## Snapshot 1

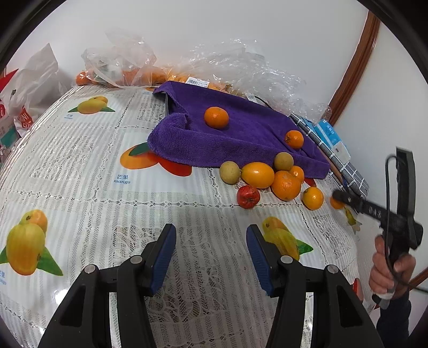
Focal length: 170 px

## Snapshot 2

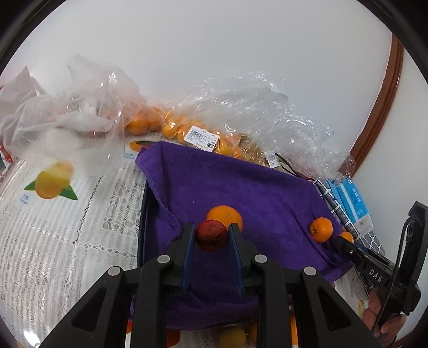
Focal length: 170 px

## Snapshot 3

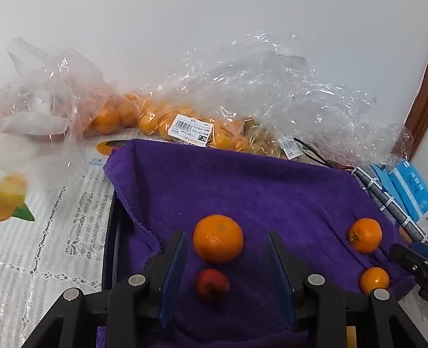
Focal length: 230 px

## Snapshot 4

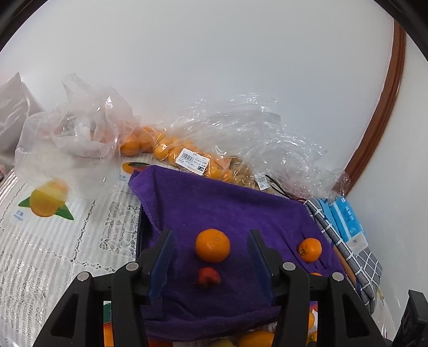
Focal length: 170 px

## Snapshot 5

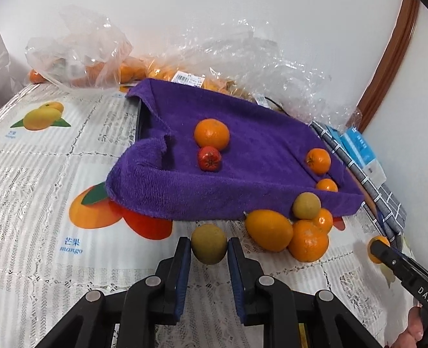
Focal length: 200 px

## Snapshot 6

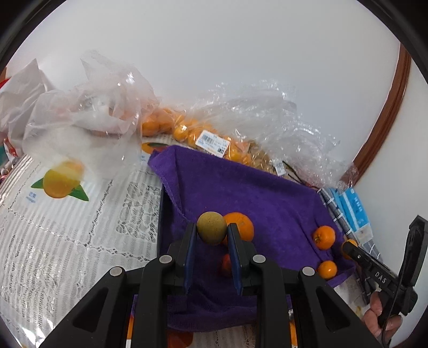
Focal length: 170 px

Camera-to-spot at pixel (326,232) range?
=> Maybe 22.1 cm.
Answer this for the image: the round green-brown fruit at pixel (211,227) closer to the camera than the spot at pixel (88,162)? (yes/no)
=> Yes
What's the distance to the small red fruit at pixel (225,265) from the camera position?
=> 13.9 cm, roughly.
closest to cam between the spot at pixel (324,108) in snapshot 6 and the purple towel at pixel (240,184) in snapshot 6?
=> The purple towel at pixel (240,184) in snapshot 6.
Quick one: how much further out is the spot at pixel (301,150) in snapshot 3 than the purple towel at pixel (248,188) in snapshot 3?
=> Around 7.8 cm, I think.
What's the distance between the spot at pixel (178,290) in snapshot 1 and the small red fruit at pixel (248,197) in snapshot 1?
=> Approximately 10.9 cm.
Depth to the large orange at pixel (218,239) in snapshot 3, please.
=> Estimated at 16.6 cm.
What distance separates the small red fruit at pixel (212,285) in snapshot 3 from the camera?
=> The depth is 14.0 cm.
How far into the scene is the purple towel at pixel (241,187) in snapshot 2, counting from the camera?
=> That's 26.4 cm.
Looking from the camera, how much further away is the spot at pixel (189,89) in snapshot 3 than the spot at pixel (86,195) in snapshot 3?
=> Approximately 14.8 cm.
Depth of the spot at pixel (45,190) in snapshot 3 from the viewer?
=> About 18.5 cm from the camera.
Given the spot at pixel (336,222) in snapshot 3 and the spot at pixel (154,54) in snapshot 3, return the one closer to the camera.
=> Pretty sure it's the spot at pixel (336,222) in snapshot 3.
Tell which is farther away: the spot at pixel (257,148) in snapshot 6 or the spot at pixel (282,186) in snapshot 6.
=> That would be the spot at pixel (257,148) in snapshot 6.
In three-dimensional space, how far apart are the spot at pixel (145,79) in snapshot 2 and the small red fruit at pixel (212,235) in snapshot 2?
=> They're about 35.9 cm apart.
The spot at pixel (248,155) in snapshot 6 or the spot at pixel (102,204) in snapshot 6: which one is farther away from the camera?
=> I think the spot at pixel (248,155) in snapshot 6.
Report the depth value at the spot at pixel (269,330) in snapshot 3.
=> Somewhere near 13.4 cm.
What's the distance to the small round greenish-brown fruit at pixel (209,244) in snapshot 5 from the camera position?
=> About 10.5 cm.
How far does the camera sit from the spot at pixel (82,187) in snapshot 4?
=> 18.8 cm, roughly.
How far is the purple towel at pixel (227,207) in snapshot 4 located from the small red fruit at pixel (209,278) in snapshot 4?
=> That's roughly 15.0 cm.
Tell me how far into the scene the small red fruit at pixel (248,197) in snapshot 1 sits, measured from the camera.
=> Maybe 16.3 cm.
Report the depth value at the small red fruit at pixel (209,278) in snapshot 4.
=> Somewhere near 14.6 cm.
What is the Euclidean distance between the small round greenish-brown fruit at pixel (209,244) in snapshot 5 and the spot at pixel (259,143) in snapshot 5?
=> It comes to 21.7 cm.
